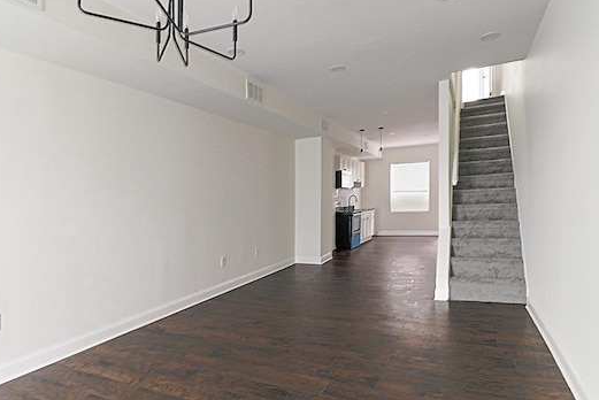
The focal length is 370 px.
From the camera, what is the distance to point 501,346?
2.98 meters

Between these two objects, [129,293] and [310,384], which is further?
[129,293]

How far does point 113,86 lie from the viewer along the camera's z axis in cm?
336

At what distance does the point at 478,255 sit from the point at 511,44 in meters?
2.42

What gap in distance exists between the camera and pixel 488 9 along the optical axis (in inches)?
115

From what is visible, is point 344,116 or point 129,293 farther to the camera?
point 344,116

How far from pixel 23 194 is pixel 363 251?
665 cm

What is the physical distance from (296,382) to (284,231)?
4.07 metres

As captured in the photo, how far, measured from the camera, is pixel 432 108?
6058 millimetres

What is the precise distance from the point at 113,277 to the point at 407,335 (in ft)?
8.81

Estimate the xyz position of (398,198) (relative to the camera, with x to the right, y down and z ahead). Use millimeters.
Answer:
(2962, -49, 11176)

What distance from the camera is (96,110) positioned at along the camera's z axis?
3.21 m

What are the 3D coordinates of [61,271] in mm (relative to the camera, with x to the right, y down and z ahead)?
(-1893, 572, 2924)

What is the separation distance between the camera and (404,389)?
234cm

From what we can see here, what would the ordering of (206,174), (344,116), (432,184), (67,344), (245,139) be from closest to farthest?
(67,344) < (206,174) < (245,139) < (344,116) < (432,184)

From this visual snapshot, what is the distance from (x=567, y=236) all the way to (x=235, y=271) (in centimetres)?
379

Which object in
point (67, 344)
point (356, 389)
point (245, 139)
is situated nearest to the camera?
point (356, 389)

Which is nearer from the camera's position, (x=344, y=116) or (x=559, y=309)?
(x=559, y=309)

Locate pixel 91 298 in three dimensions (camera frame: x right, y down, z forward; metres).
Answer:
(-1.78, 0.84, 3.15)

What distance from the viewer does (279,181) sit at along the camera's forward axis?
6.32m

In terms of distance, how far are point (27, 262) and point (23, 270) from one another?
0.06m

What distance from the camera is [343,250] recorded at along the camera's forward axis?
27.5 feet

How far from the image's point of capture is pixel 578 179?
2212mm
